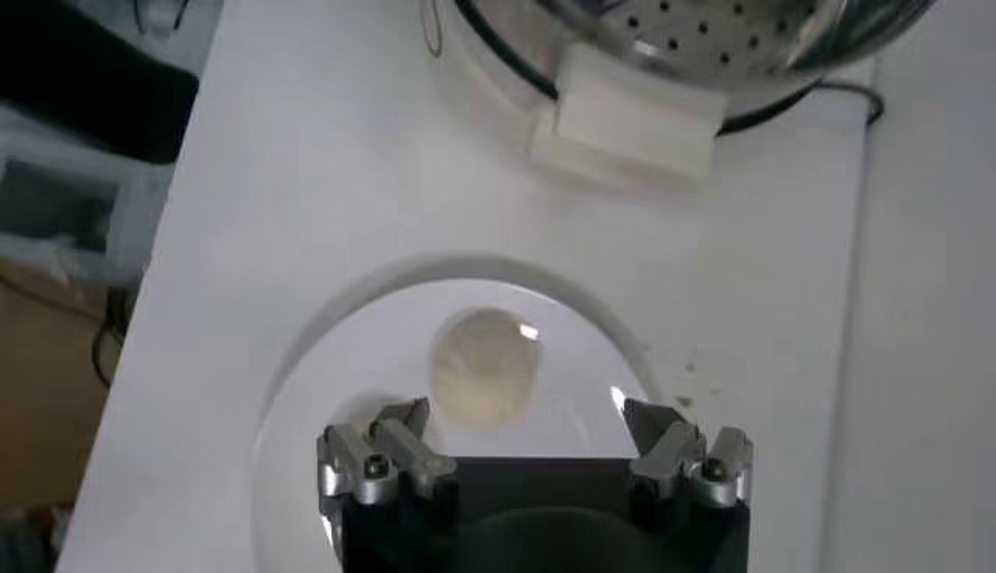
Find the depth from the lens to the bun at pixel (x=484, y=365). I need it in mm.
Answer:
395 mm
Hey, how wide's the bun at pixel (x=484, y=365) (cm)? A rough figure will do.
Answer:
8 cm
